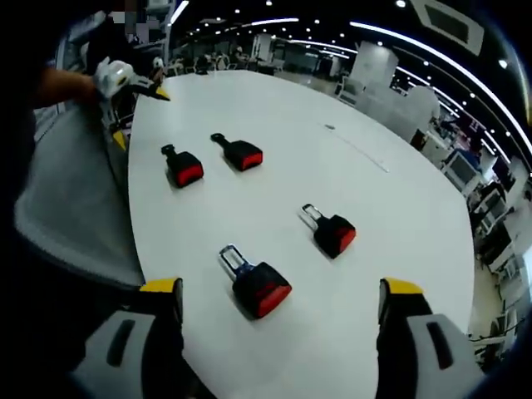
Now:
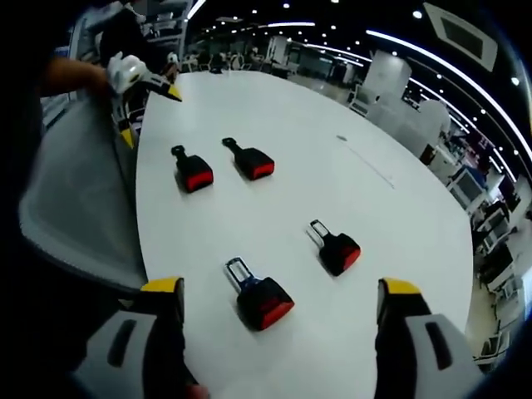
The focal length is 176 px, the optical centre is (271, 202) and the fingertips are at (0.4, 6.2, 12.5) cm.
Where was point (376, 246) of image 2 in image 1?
[372, 228]
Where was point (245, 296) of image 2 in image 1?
[240, 283]
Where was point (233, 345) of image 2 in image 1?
[232, 335]
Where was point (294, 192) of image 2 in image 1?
[284, 179]
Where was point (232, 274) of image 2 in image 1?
[226, 262]
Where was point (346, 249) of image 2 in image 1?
[340, 230]
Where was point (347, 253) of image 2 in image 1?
[341, 234]
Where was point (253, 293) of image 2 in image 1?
[249, 279]
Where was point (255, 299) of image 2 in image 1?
[251, 286]
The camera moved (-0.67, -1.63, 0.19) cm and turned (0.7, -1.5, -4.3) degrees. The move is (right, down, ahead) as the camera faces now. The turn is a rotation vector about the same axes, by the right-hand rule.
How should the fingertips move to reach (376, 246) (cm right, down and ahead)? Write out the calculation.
Same point in image 1: (372, 228)
Lens distortion: too large to triangulate
Depth by eye ≈ 26.6 cm
Right of the camera ≈ 18.7 cm
Down from the camera ≈ 7.7 cm
Offset = (right, down, depth) − fingertips = (18.7, 7.7, 26.6) − (0.4, 6.2, 12.5) = (18.3, 1.5, 14.1) cm
Between the fingers? no
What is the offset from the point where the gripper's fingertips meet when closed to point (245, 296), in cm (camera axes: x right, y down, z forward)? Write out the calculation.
Same point in image 1: (240, 283)
Lens distortion: too large to triangulate
Depth by eye ≈ 16.2 cm
Right of the camera ≈ -2.7 cm
Down from the camera ≈ 9.6 cm
Offset = (right, down, depth) − fingertips = (-2.7, 9.6, 16.2) − (0.4, 6.2, 12.5) = (-3.1, 3.4, 3.7) cm
Between the fingers? no
